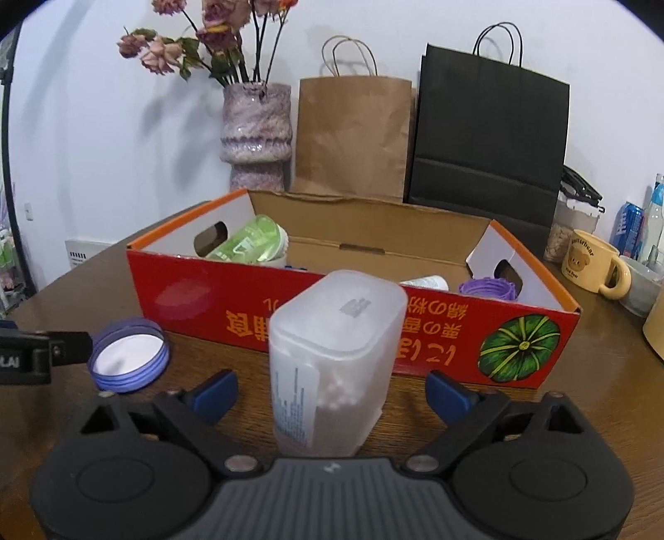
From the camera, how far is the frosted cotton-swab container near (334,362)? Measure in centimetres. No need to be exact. 10 centimeters
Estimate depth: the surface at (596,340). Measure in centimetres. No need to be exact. 25 centimeters
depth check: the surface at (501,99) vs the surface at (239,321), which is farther the surface at (501,99)
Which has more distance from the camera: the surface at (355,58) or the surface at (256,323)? the surface at (355,58)
